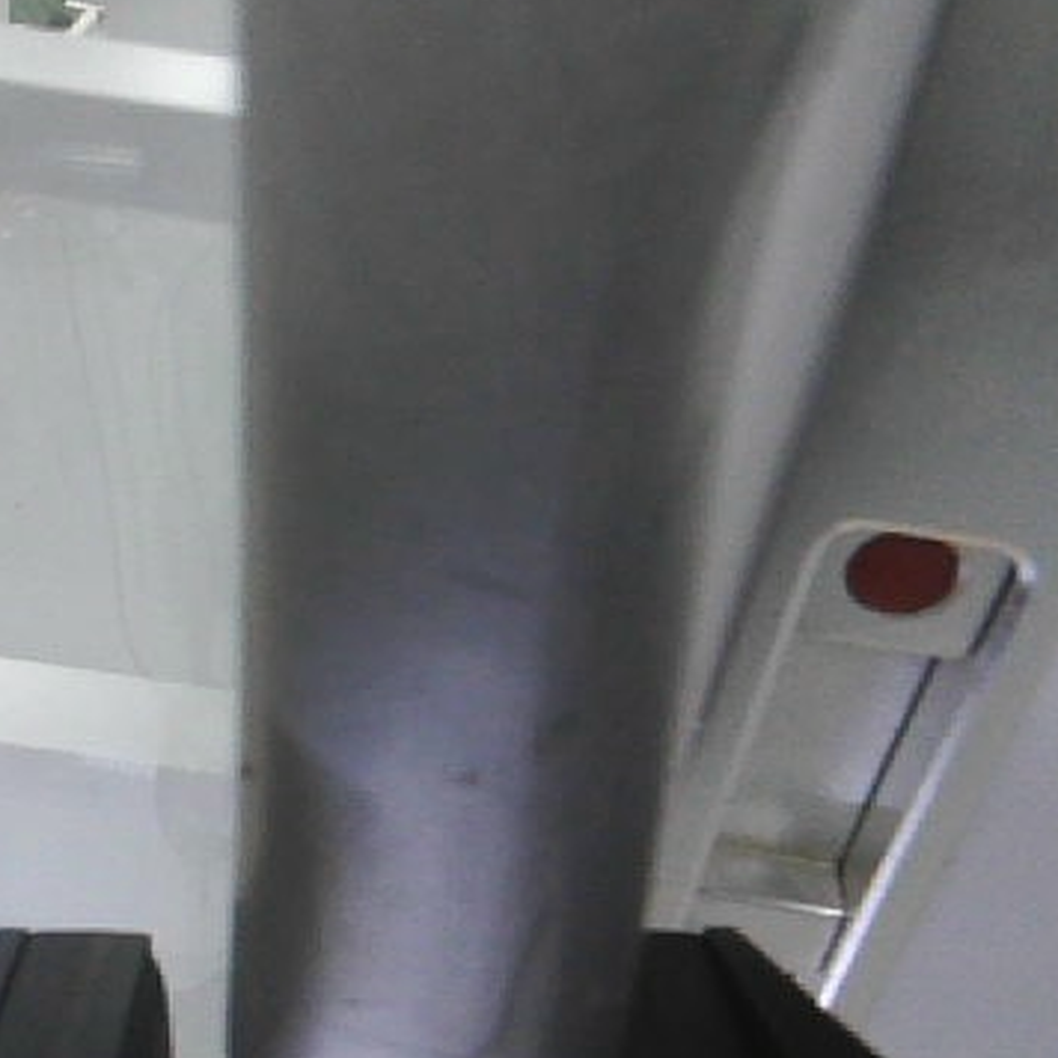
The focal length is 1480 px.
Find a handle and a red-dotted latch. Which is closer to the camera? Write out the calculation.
Handle: at (447, 723), depth ≈ 7.0 cm
Red-dotted latch: at (884, 572), depth ≈ 19.0 cm
Comparison: 7.0 < 19.0
Closer: handle
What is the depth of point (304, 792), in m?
0.076
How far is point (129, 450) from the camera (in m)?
0.225
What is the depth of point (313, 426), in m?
0.063
